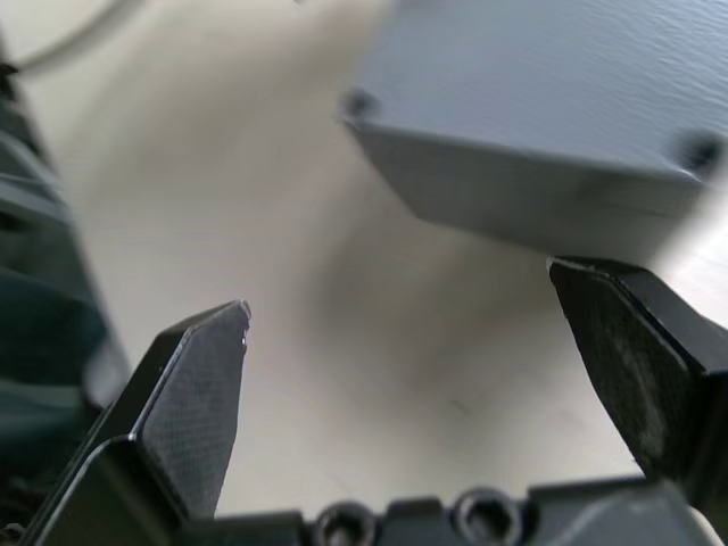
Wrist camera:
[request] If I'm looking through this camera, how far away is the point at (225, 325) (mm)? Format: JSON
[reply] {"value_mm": 91}
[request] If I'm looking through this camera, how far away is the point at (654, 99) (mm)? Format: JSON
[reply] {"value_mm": 75}
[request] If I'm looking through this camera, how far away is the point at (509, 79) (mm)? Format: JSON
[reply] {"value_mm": 88}
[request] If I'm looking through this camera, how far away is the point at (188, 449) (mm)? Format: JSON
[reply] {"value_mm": 70}
